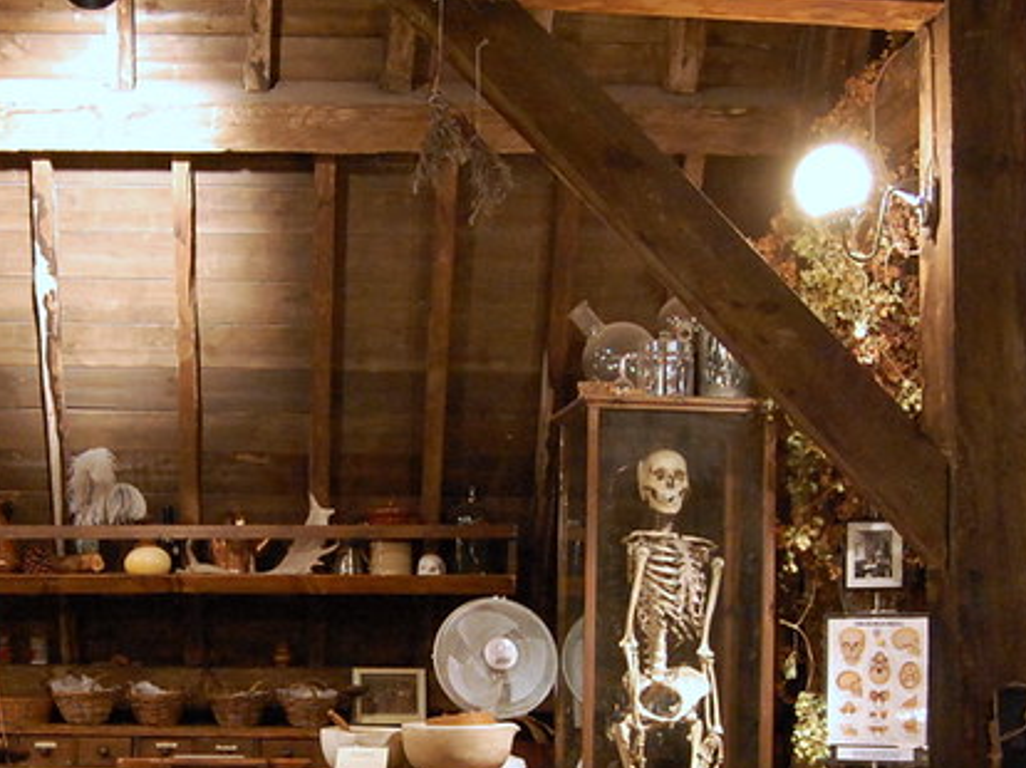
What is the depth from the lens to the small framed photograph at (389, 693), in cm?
714.1
